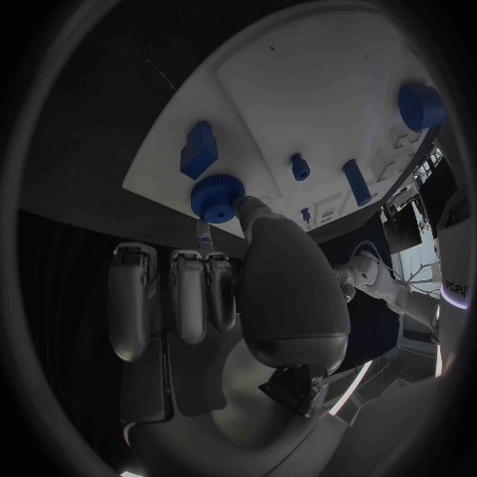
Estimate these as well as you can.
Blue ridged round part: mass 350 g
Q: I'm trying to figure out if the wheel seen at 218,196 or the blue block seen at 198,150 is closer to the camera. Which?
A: blue block
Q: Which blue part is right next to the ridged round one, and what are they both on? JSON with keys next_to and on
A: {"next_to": "blue block", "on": "white surface"}
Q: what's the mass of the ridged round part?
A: 350 g
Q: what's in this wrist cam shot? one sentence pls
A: A dim fisheye view of a dark robot hand reaching to a white surface with several blue parts on it, including a ridged round one at its fingertips.
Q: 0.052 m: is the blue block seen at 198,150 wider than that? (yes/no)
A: No
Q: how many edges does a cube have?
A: 12
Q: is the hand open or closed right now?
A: Partly closed, fingertips at a blue part
